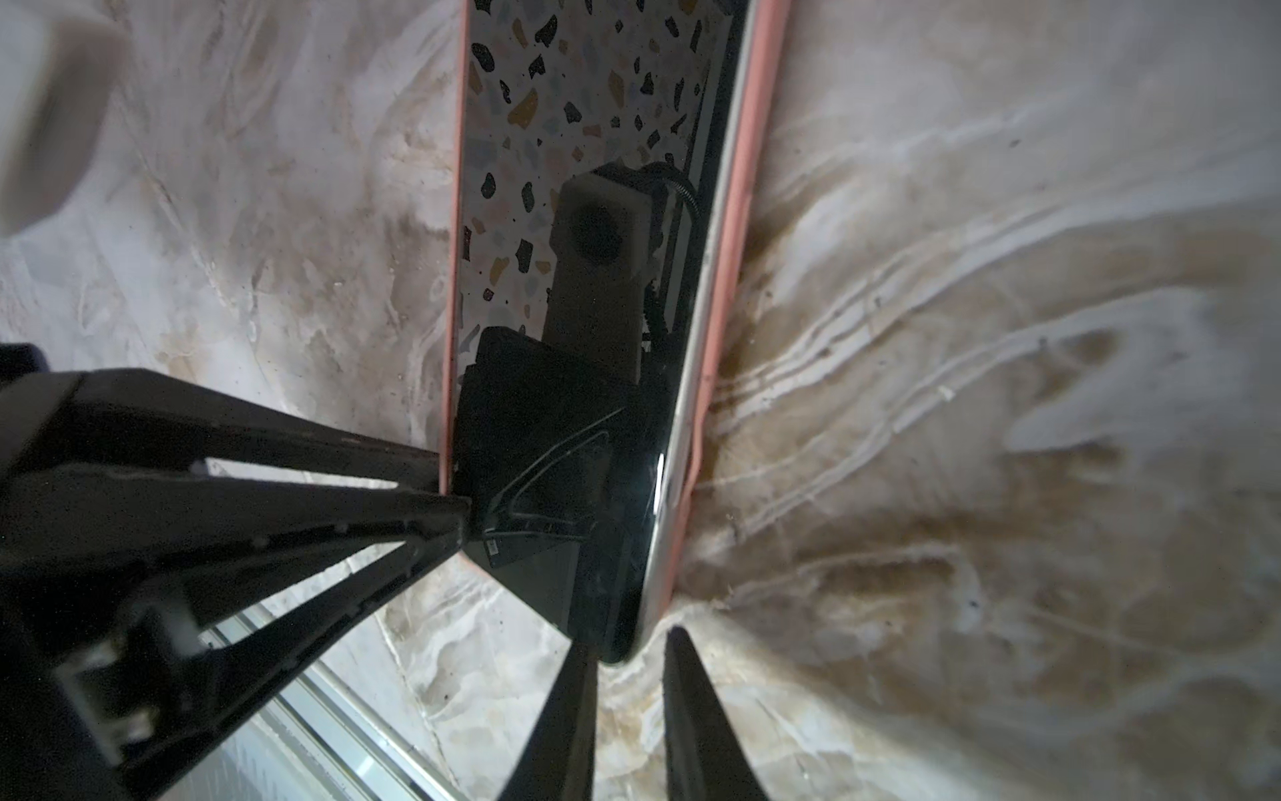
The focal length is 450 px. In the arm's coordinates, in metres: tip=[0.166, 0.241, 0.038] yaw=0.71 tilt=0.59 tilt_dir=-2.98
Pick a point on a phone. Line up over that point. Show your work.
Phone: pixel (616, 95)
Going straight down, the gripper lands at: (645, 631)
Offset right in the picture ~ -0.008 m
Offset up in the picture ~ 0.106 m
Picture right, in the arm's axes = (cos(yaw), sin(yaw)) = (cos(0.71), sin(0.71)) = (0.758, 0.652)
Picture up, in the arm's axes = (-sin(yaw), cos(yaw)) = (-0.652, 0.758)
Move = offset right * picture right + offset up * picture up = -0.008 * (0.758, 0.652) + 0.106 * (-0.652, 0.758) = (-0.075, 0.075) m
New position = tip + move = (0.166, 0.241) + (-0.075, 0.075) = (0.091, 0.316) m
Length of the move = sqrt((-0.075)**2 + 0.075**2) = 0.106 m
Lined up to begin with (within 0.02 m)? 0.106 >= 0.02, so no
